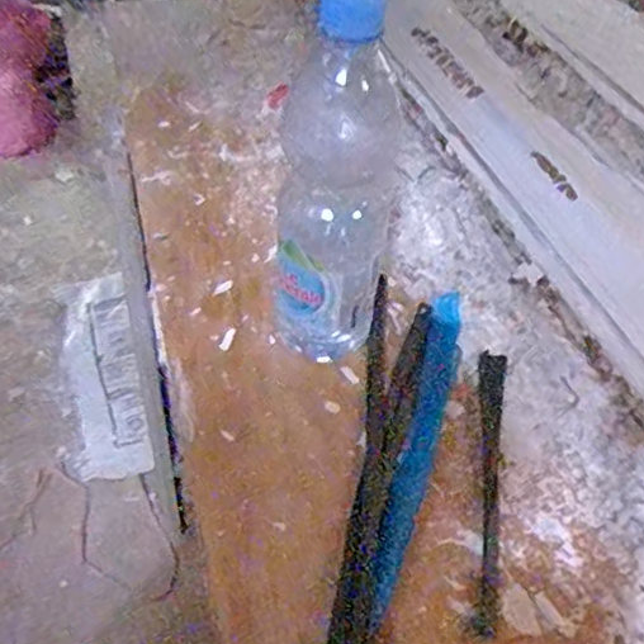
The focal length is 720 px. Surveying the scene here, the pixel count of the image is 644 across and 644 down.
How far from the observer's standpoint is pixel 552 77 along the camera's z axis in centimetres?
79.5

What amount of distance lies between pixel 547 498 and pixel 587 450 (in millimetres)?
48

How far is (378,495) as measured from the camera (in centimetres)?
42.2

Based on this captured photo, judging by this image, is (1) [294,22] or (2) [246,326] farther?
(1) [294,22]

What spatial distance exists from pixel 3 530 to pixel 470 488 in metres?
1.13

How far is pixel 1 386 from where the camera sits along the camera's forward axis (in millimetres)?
1551

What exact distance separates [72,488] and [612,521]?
115.5cm

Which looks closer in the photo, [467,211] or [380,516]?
[380,516]

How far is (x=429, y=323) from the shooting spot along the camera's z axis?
523 millimetres

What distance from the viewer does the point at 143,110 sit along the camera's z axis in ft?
2.52

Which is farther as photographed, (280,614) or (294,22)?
(294,22)

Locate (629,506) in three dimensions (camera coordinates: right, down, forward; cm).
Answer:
(18.4, 11.0, 42.6)

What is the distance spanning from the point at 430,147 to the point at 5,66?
1755 mm

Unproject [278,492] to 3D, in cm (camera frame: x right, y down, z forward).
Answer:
(-2.6, 10.2, 42.6)

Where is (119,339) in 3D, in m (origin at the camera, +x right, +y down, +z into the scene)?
(-0.456, 0.039, 1.615)

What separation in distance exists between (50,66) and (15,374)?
3.240ft

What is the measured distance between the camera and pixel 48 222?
1972 mm

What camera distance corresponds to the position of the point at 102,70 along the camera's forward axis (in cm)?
207.5

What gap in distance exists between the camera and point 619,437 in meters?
0.46

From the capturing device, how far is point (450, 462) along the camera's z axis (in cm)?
44.1

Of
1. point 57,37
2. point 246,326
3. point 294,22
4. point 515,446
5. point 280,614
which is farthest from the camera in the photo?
point 57,37

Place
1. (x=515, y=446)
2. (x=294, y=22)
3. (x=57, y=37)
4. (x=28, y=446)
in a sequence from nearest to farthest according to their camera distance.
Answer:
(x=515, y=446) < (x=294, y=22) < (x=28, y=446) < (x=57, y=37)

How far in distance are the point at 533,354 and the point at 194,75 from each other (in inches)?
19.19
